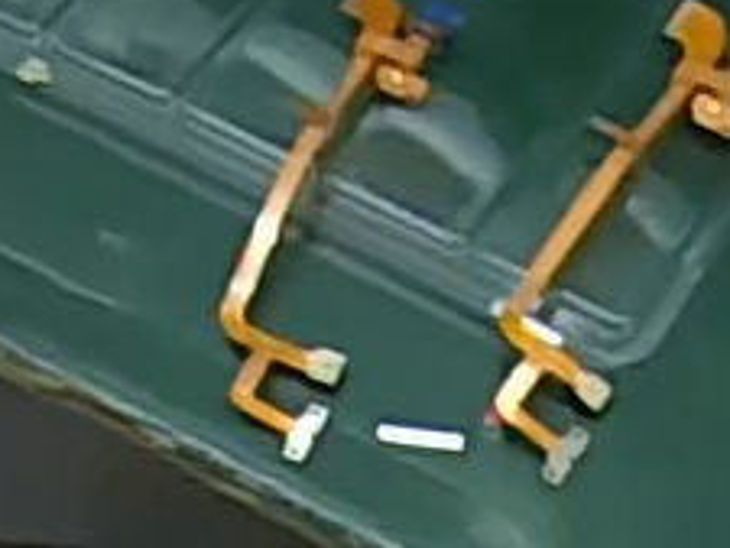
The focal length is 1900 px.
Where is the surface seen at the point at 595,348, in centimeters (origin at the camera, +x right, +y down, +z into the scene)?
(5.0, 1.6, 41.1)

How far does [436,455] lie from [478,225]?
0.060 meters

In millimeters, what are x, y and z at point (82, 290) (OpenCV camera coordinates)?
(-64, 4, 434)

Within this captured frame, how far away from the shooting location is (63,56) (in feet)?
1.571

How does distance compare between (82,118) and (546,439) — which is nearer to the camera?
(546,439)

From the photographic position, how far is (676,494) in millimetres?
394

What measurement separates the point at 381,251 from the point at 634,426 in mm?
71

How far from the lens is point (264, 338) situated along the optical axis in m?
0.417

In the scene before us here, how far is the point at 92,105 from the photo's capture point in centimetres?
46.9

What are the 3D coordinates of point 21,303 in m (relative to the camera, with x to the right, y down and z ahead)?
(-0.079, 0.007, 0.434)

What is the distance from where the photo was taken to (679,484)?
39.6cm

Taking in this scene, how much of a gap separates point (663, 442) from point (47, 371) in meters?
0.137

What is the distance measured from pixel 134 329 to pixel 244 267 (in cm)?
2.8

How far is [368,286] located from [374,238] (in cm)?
1.4

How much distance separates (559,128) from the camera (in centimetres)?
44.6

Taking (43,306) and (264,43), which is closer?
(43,306)

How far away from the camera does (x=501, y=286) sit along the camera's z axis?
1.380ft

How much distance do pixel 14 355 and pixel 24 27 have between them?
0.321 feet

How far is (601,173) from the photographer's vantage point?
42.9cm

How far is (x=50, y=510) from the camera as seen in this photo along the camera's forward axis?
125.8 cm
